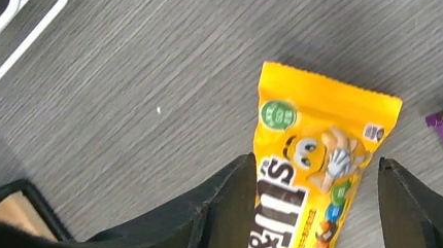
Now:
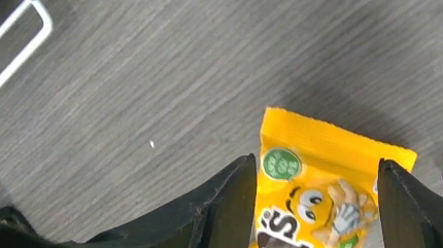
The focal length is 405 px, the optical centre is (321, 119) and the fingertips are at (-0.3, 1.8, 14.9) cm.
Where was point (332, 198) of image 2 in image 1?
[325, 144]
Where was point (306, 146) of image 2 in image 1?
[300, 97]
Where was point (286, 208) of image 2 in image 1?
[283, 156]
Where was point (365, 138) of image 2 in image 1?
[355, 88]
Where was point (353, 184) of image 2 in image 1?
[345, 131]
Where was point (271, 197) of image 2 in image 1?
[269, 146]
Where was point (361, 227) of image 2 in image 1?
[352, 172]
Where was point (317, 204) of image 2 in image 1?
[312, 151]
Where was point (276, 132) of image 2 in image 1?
[273, 85]
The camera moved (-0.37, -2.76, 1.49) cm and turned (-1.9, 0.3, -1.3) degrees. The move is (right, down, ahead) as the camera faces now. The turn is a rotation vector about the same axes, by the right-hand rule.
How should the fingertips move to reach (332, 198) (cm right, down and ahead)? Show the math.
Match in image 1: (325, 144)
Lens distortion: small
With the camera's turn undone = (325, 144) rotated by (1.9, -0.3, 1.3) degrees = (322, 131)
Shift in y = 131 - 198 = -67 px
Pixels from centre = 131 - 119 = 12 px
Depth = (focal length * move down - pixels from centre * move ahead) / shift = (405 * (-2.76) - 12 * 1.49) / (-67) = (-1117.8 - 17.88) / (-67) = -1135.68 / (-67) = 17.0 cm
Right of the camera = (x - centre x) * depth / focal length = (332 - 321) * 17.0 / 405 = 0.5 cm
Down from the camera = (y - centre y) * depth / focal length = (198 - 119) * 17.0 / 405 = 3.3 cm
Offset = (right, down, depth) - fingertips = (0.5, 3.3, 17.0) - (-0.3, 1.8, 14.9) = (0.8, 1.5, 2.1) cm
Would the fingertips close on that exact spot? no
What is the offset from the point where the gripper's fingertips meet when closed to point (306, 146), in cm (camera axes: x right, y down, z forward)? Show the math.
Match in image 1: (300, 97)
Lens distortion: small
With the camera's turn undone = (300, 97) rotated by (1.9, -0.3, 1.3) degrees = (298, 83)
Shift in y = 83 - 146 = -63 px
Pixels from centre = 83 - 119 = -36 px
Depth = (focal length * move down - pixels from centre * move ahead) / shift = (405 * (-2.76) - (-36) * 1.49) / (-63) = (-1117.8 - (-53.64)) / (-63) = -1064.16 / (-63) = 16.9 cm
Right of the camera = (x - centre x) * depth / focal length = (306 - 321) * 16.9 / 405 = -0.6 cm
Down from the camera = (y - centre y) * depth / focal length = (146 - 119) * 16.9 / 405 = 1.1 cm
Offset = (right, down, depth) - fingertips = (-0.6, 1.1, 16.9) - (-0.3, 1.8, 14.9) = (-0.3, -0.7, 2.0) cm
Would the fingertips close on that exact spot? no
